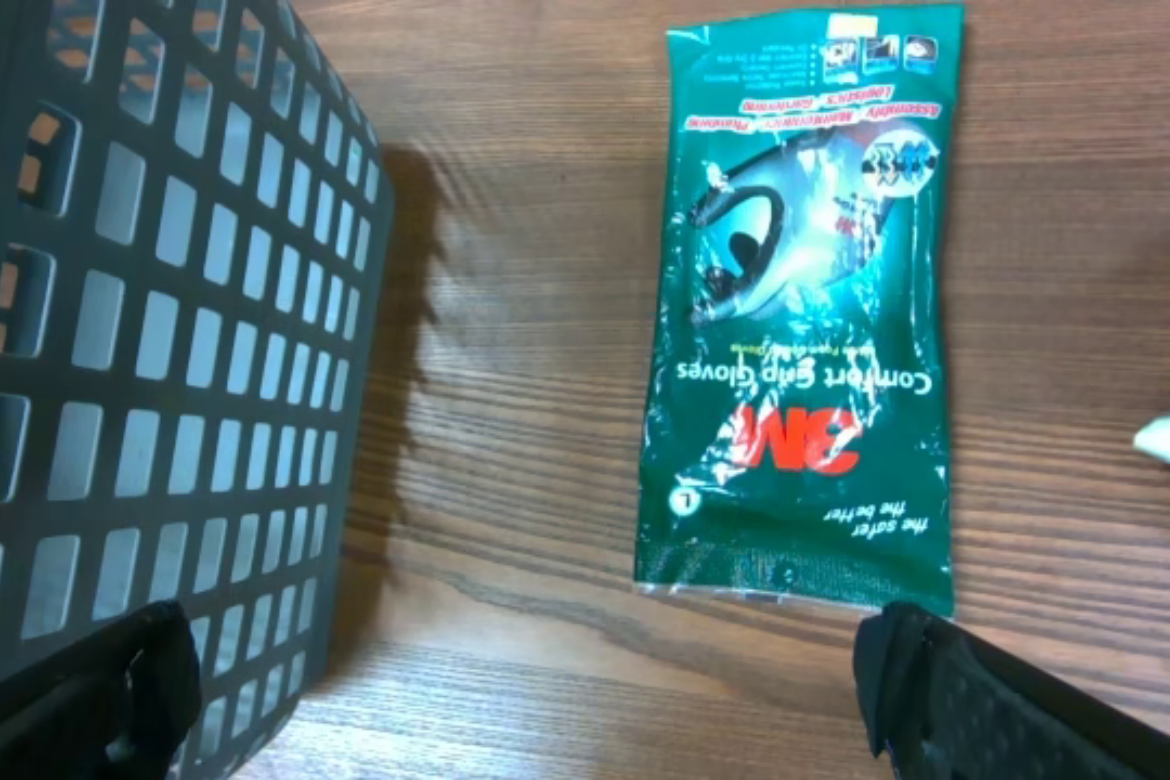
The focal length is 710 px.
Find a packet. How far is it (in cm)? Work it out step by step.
Pixel: (798, 423)
Endpoints: (659, 305), (936, 309)
Apparent size = √((936 − 659)² + (309 − 305)²) = 277 px
Real size ≈ 12.8 cm
Depth = focal length × real size ÷ apparent size = 710 × 12.8 ÷ 277 = 32.8 cm
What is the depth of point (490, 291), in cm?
39.7
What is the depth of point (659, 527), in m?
0.344
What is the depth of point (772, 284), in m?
0.343
